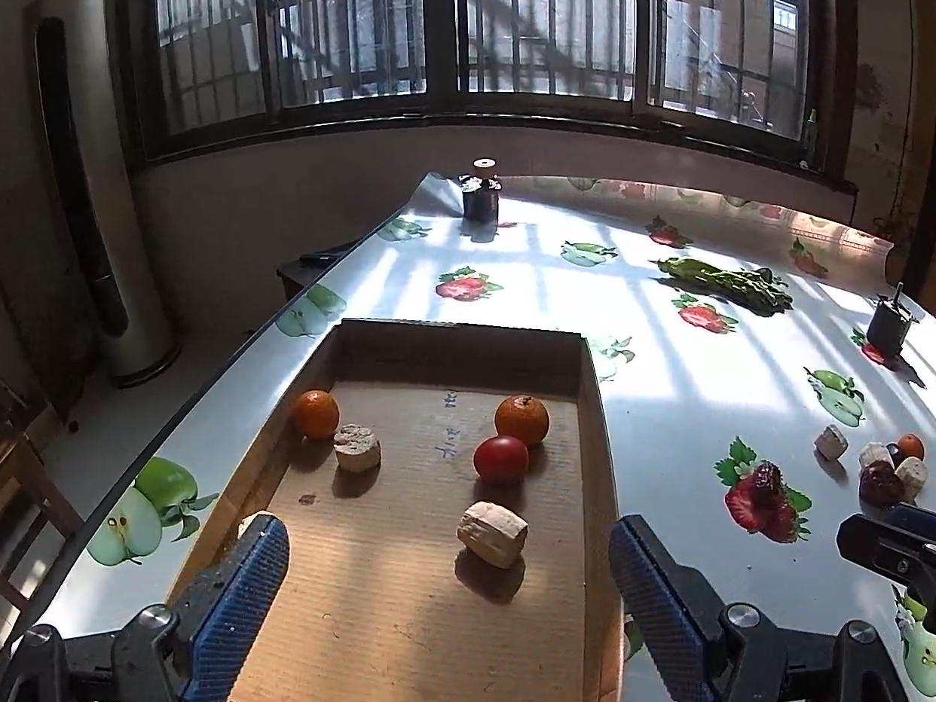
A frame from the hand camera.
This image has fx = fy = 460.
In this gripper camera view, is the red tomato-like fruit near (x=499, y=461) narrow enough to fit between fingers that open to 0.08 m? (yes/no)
yes
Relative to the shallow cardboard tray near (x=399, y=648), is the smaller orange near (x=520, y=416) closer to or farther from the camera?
farther
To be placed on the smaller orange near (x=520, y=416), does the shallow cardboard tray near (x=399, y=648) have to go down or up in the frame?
up
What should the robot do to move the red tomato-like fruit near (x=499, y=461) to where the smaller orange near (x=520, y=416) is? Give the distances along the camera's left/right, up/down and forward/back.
right: 0.016 m; up: 0.024 m; forward: 0.023 m
